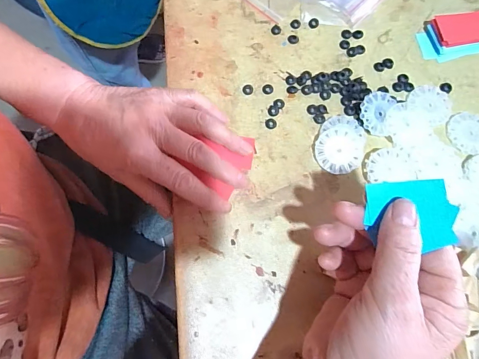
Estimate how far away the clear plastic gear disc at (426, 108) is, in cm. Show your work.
Edges: (411, 91), (449, 117)
Physical span ≈ 4.3 cm
Span in pixels = √((449 − 411)² + (117 − 91)²) = 46 px
Focal length ≈ 340 px
Distance = focal length × physical span / span in pixels = 340 × 4.3 / 46 = 31.8 cm
